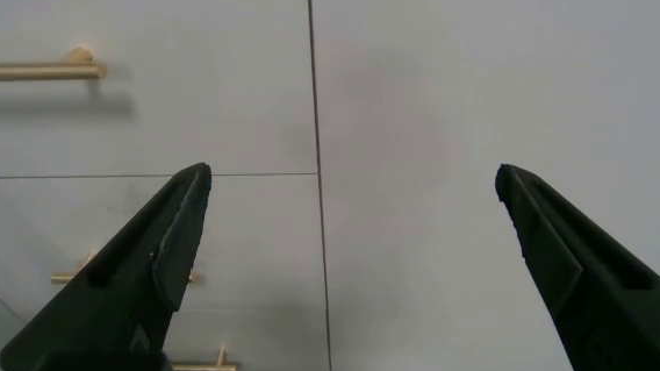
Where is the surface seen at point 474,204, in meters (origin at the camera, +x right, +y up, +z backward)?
(0.147, -0.019, -0.388)

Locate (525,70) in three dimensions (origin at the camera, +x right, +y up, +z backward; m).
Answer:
(0.146, 0.086, -0.282)

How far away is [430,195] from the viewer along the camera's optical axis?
0.376m

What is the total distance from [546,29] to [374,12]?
0.397 ft

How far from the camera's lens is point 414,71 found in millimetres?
278

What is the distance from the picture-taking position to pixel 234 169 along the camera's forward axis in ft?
1.107

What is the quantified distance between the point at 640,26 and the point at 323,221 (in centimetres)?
29.9

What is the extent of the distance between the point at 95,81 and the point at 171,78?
0.177 feet

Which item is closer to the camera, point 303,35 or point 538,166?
point 303,35

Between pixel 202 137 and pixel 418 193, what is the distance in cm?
20.6

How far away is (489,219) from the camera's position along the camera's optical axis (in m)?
0.404

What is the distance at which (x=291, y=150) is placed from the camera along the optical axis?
0.325m

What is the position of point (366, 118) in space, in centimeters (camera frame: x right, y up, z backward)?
(2.9, 5.4, -30.5)

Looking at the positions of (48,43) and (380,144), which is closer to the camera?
(48,43)

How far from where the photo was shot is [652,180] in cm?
37.6

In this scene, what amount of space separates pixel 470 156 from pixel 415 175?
0.166 feet

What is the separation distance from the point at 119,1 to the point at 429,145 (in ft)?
0.821

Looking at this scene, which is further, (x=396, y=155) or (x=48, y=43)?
(x=396, y=155)

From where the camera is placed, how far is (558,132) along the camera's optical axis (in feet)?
1.070

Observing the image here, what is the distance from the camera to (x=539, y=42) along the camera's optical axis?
0.265 m

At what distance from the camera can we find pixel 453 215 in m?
0.399
